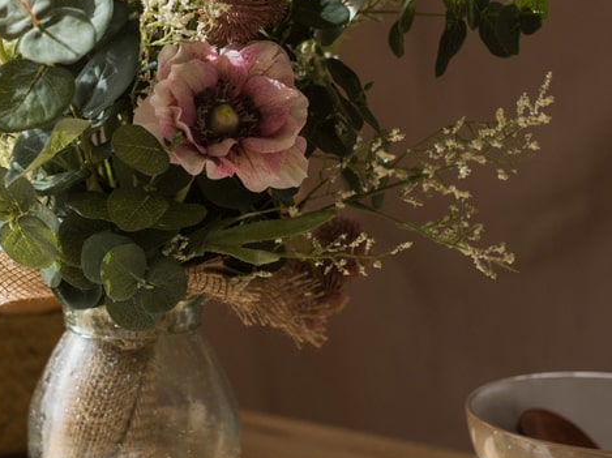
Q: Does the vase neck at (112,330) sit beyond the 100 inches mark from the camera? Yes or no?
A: no
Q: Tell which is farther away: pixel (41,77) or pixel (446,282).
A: pixel (446,282)
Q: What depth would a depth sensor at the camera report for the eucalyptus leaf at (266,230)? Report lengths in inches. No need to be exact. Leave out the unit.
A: 43
